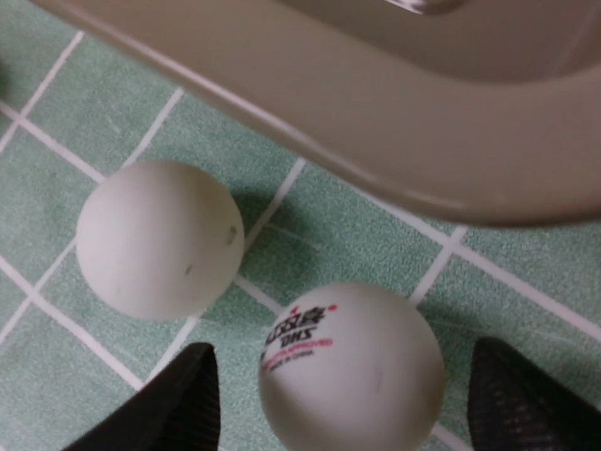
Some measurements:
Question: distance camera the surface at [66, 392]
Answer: Around 163 millimetres.

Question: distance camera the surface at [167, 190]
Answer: Around 130 millimetres.

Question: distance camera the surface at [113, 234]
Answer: Around 129 millimetres.

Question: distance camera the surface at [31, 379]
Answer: Around 167 millimetres.

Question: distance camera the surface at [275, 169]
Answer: Around 161 millimetres.

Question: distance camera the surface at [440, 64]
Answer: Around 152 millimetres.

